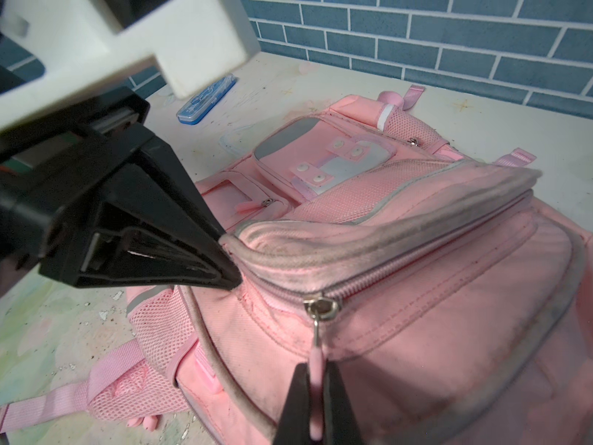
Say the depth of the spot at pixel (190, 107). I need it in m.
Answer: ~0.548 meters
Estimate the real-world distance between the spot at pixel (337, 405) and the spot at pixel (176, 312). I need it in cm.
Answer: ~13.2 centimeters
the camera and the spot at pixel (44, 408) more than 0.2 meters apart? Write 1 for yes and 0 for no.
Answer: 1
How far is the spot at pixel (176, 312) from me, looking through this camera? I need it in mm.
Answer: ~166 millimeters
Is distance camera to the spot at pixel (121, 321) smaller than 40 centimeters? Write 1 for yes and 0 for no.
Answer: 1
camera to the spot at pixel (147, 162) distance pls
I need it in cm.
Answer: ~10.6 centimeters
